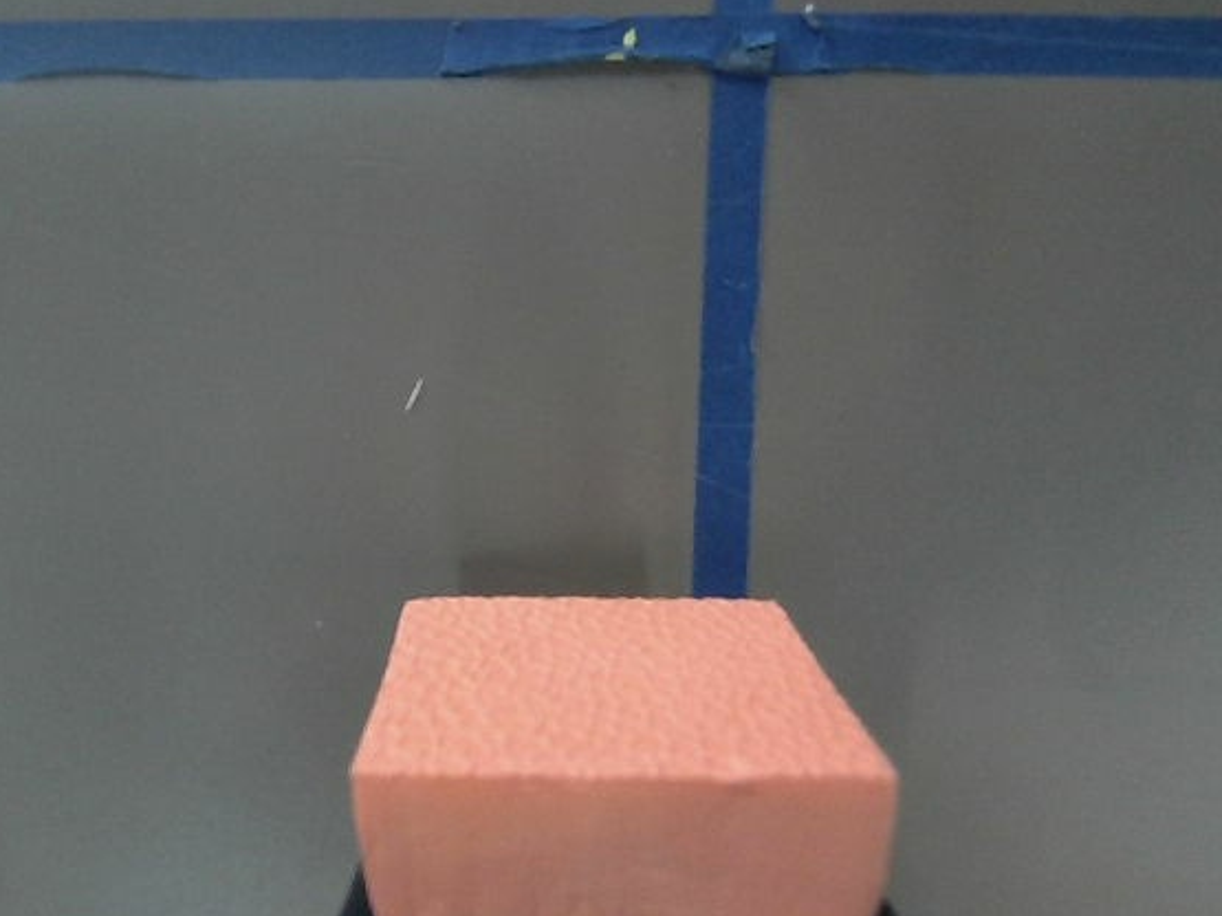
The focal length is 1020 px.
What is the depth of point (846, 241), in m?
0.18
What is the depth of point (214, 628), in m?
0.19
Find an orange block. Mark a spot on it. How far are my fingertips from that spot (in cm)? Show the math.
Where the fingertips would meet: pixel (598, 869), depth: about 16.0 cm
Orange block: pixel (628, 800), depth: about 11.5 cm
Forward = object depth - fingertip depth = 11.5 - 16.0 = -4.5 cm
Right of the fingertips: about 0.0 cm
Down from the fingertips: about -2.4 cm
Total distance = sqrt(forward^2 + right^2 + down^2) = sqrt((-4.5)^2 + 0.0^2 + (-2.4)^2) = 5.1 cm
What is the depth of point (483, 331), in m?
0.18
